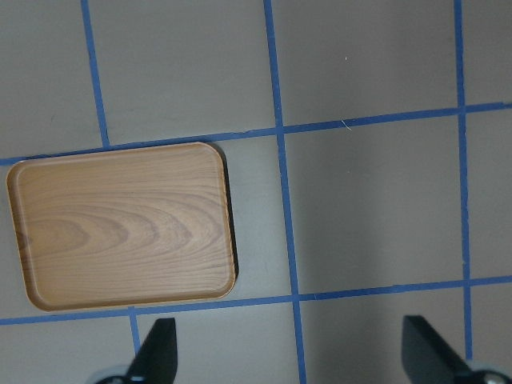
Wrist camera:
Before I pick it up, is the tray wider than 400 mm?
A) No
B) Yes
A)

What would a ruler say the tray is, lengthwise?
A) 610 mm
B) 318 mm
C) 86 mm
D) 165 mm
B)

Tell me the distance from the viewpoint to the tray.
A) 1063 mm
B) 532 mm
B)

